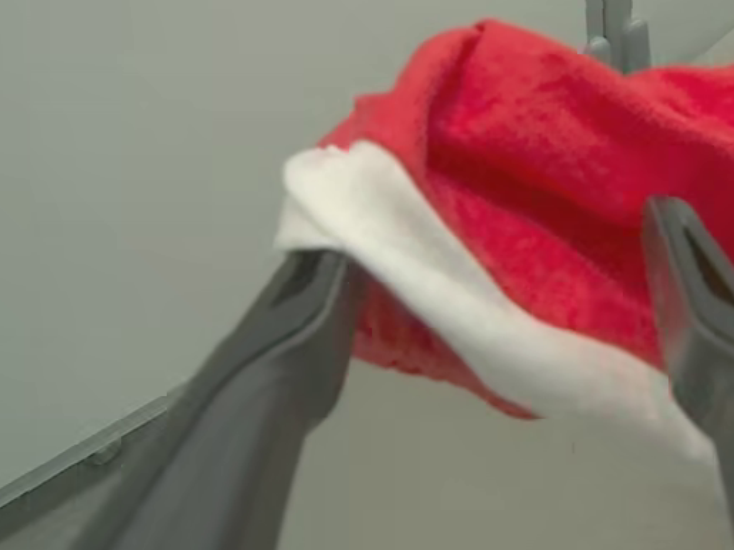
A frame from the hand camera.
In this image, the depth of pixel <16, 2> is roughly 50.3 centimeters.
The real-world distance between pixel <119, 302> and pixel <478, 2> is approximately 44.7 centimeters.
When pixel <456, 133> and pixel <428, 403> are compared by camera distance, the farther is pixel <428, 403>.
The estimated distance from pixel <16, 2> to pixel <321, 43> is 23.7 centimeters.
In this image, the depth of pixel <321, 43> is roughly 62.4 centimeters.
